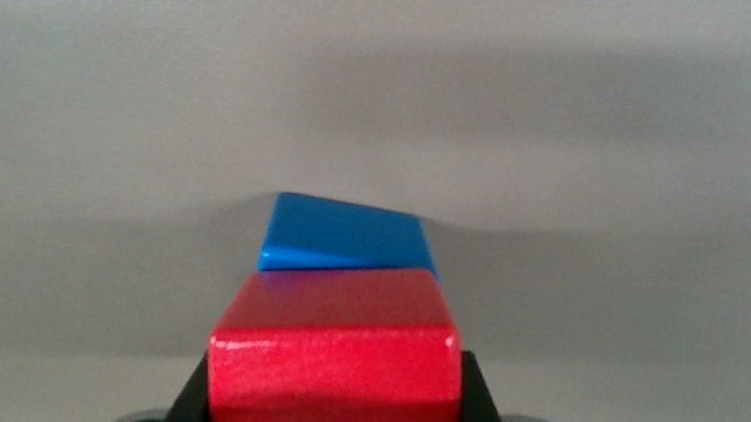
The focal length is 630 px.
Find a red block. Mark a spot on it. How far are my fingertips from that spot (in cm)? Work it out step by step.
Where the fingertips would meet: at (347, 383), depth ≈ 16.4 cm
Red block: at (336, 364), depth ≈ 12.9 cm
Forward = object depth - fingertip depth = 12.9 - 16.4 = -3.5 cm
Right of the fingertips ≈ 0.0 cm
Down from the fingertips ≈ -1.7 cm
Straight-line distance = √(forward² + right² + down²) = √((-3.5)² + 0.0² + (-1.7)²) = 3.9 cm
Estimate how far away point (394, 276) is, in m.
0.168
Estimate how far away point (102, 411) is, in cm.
23.4
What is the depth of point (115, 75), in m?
0.202
